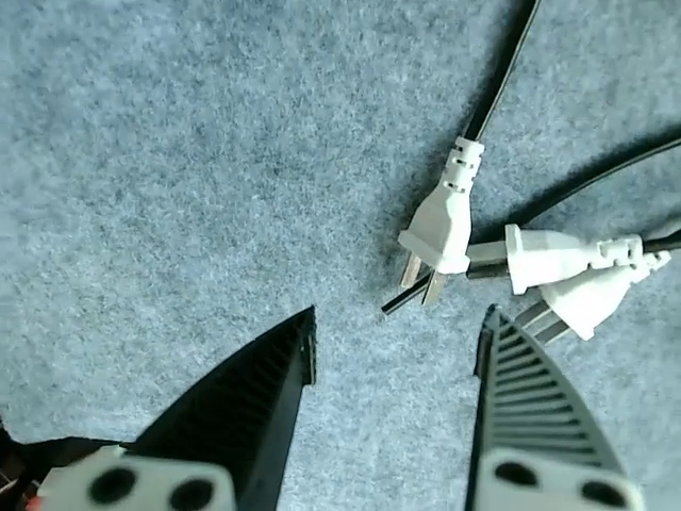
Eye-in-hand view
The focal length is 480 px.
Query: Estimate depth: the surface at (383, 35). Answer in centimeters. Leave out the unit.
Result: 13.5
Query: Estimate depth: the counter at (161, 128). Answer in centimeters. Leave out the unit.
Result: 15.2
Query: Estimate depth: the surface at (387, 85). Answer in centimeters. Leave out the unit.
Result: 14.1
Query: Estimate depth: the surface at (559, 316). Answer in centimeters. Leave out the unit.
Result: 18.0
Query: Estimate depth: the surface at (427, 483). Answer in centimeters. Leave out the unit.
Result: 23.8
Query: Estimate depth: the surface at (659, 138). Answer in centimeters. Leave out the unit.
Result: 14.4
